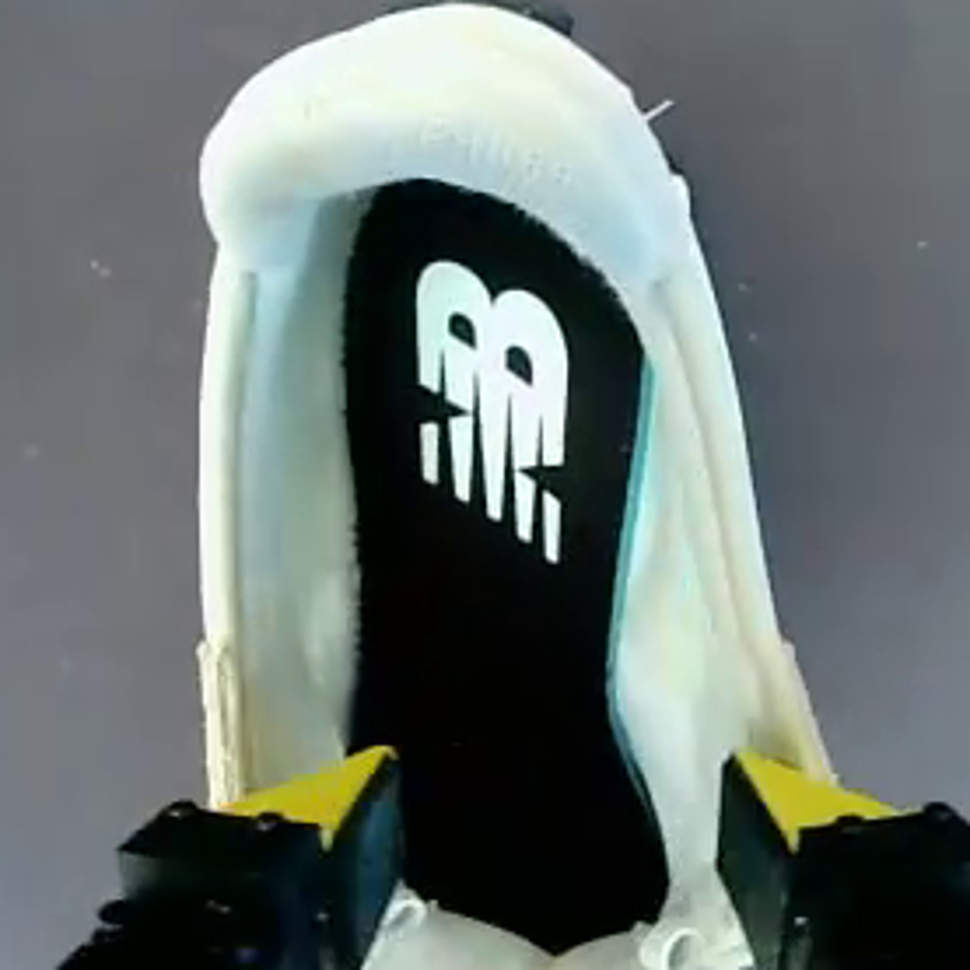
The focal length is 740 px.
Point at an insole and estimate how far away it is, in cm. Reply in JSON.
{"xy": [495, 369], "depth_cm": 13.5}
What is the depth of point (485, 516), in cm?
14.7
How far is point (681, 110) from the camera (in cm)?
16.0
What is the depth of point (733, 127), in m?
0.162
